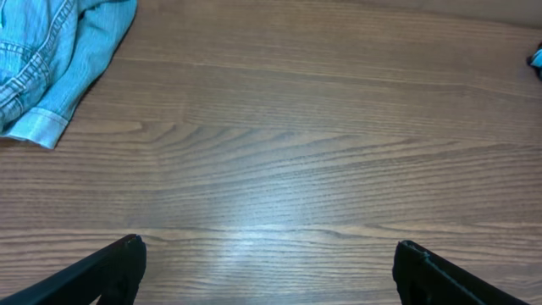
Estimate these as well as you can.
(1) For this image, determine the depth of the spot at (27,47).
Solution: 0.271 meters
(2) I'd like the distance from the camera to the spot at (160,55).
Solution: 0.362 meters
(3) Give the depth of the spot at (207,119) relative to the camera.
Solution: 0.345 meters
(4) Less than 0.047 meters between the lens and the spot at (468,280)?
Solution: no
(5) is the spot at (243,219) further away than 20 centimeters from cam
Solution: yes
